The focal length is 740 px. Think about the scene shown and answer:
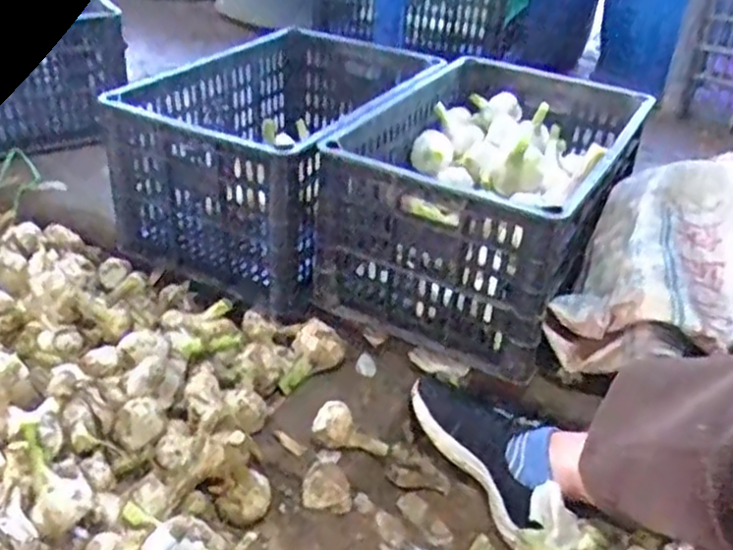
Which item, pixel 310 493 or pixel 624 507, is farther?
pixel 310 493

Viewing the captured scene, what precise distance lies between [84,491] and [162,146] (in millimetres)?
451

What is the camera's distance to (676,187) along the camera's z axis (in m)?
0.955

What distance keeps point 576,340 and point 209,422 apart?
420mm

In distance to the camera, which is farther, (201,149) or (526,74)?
(526,74)

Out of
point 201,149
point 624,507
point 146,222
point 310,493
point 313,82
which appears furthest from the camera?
point 313,82

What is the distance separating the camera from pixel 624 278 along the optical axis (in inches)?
32.40

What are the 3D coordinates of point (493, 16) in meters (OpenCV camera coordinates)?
(0.285, -0.581, 1.667)

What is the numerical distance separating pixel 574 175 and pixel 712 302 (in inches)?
11.48

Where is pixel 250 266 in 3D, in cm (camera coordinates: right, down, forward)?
(-15.2, -1.1, 97.0)

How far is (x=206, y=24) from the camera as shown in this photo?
228.2 cm

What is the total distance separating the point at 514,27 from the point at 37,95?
1.068m

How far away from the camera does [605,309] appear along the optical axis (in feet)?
2.724

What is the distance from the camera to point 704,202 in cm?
92.4

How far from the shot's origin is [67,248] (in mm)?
1110

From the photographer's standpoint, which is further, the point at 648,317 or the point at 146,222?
the point at 146,222

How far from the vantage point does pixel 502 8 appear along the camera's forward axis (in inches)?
64.35

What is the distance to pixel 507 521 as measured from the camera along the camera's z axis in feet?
2.536

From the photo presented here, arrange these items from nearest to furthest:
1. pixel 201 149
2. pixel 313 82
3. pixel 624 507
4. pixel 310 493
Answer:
pixel 624 507, pixel 310 493, pixel 201 149, pixel 313 82

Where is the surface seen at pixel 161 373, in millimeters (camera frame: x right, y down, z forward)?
(-219, 106, 795)

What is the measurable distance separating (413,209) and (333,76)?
0.531 m

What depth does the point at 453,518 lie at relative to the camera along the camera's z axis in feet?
2.675

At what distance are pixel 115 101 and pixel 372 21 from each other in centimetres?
91.7
